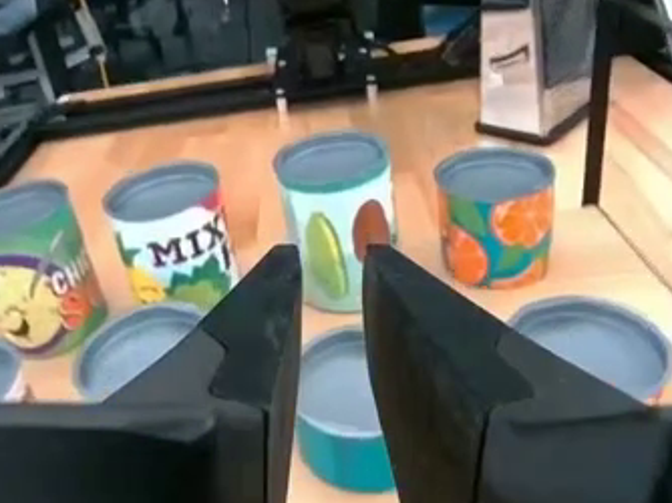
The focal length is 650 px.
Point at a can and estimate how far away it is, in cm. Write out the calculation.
Position in the image: (330, 168)
Edges: (288, 233), (392, 211)
Size in pixels = sqrt((392 - 288)**2 + (233 - 211)**2) = 106 px
Real size ~ 5.7 cm
Distance from the camera = focal length * real size / size in pixels = 650 * 5.7 / 106 = 35.0 cm
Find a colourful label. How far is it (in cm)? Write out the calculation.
Position in the image: (174, 248)
Edges: (129, 274), (230, 246)
Size in pixels = sqrt((230 - 129)**2 + (274 - 246)**2) = 105 px
Real size ~ 5.5 cm
Distance from the camera = focal length * real size / size in pixels = 650 * 5.5 / 105 = 34.0 cm
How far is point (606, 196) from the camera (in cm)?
50.4
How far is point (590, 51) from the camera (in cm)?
62.4
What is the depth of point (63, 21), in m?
2.575
